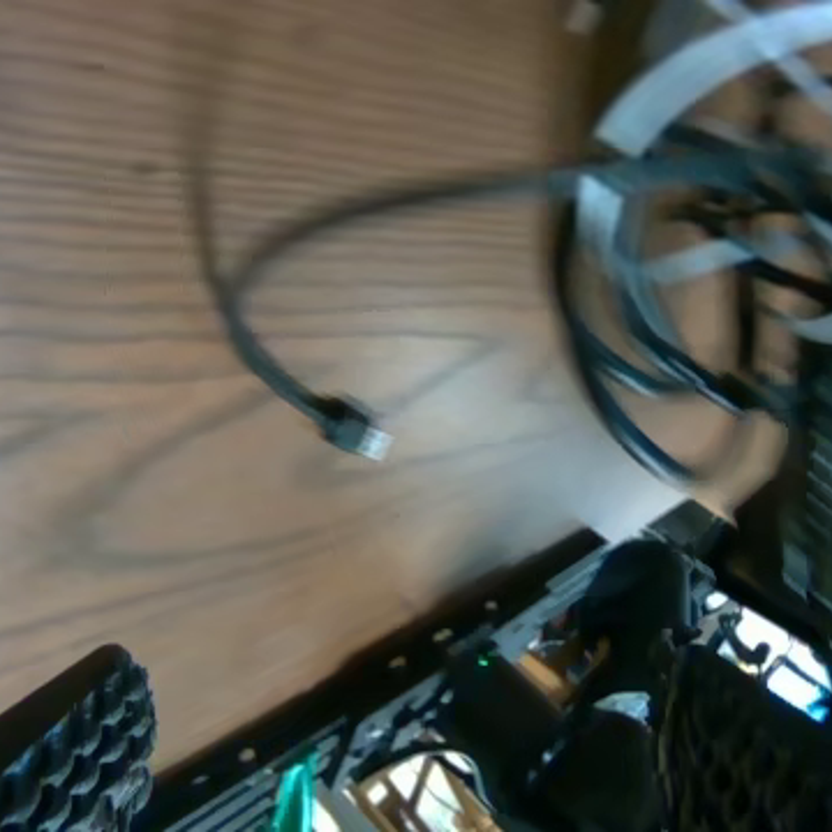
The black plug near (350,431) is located 19 cm from the end effector's fingertips.
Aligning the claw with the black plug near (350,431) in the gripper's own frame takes 2 cm left and 6 cm down.
